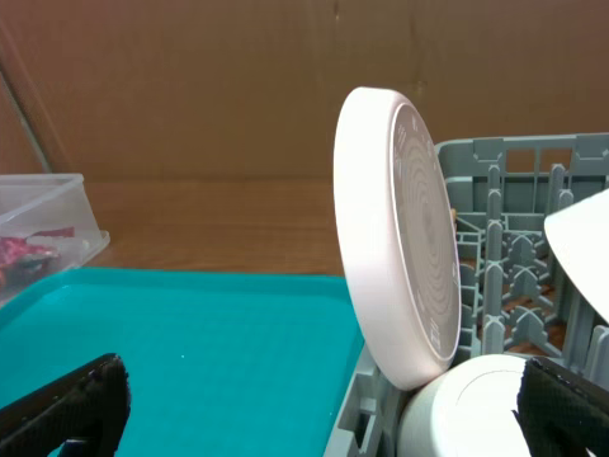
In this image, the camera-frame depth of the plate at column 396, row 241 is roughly 18 cm.
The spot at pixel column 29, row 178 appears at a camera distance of 61 cm.
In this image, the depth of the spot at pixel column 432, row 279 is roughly 22 cm.
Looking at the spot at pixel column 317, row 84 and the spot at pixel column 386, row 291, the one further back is the spot at pixel column 317, row 84.
